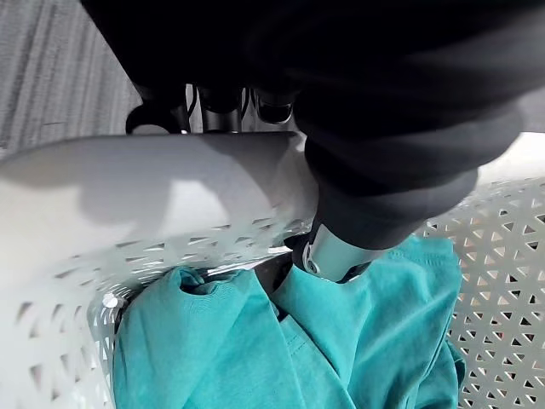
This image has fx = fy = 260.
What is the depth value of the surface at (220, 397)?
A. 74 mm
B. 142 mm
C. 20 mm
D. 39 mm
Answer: B
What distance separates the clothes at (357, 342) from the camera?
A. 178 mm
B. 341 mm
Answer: A
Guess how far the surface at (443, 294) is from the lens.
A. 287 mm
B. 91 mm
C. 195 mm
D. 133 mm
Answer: C
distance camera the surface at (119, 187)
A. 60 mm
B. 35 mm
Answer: A
